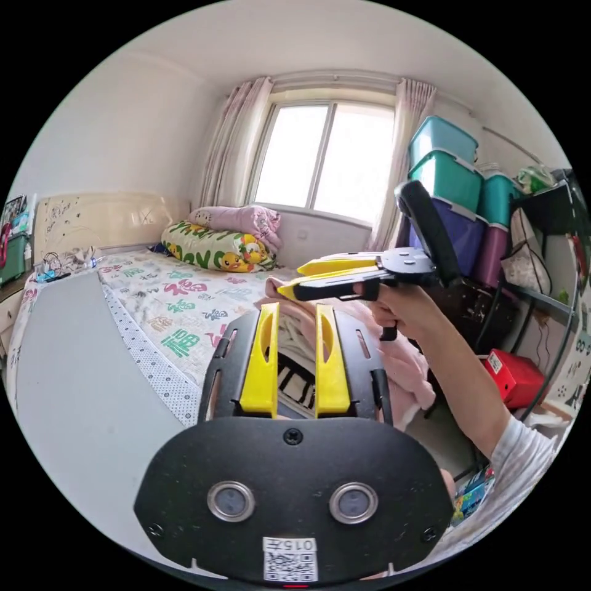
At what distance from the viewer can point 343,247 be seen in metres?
1.482

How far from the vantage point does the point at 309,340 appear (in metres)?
0.289

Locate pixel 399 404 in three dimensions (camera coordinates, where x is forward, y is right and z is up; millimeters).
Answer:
(249, 185, -188)

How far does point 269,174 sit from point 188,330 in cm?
204.2

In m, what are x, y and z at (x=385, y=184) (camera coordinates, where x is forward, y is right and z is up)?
(1.109, 0.711, 0.946)

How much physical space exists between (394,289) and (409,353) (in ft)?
0.544

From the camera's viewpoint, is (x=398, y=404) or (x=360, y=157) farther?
(x=360, y=157)

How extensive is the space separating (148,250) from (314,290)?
1983 millimetres

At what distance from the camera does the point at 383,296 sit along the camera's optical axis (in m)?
0.170

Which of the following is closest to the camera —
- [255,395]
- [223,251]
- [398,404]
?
[255,395]

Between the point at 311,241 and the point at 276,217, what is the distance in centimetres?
40.3

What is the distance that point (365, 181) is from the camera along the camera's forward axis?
138.6 cm

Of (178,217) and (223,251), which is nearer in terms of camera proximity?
(223,251)

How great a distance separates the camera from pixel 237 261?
1.166m

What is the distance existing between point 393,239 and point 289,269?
965 mm

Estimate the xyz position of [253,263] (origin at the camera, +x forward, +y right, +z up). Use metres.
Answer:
(1.309, -0.348, 0.300)

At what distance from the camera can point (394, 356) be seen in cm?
25.7

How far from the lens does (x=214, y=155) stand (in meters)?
1.487

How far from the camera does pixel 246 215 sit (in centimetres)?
119.2

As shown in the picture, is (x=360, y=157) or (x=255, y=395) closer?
(x=255, y=395)

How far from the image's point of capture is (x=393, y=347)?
0.260 meters

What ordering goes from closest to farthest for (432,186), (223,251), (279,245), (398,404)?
(398,404) → (432,186) → (223,251) → (279,245)

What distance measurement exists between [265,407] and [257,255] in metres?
1.358
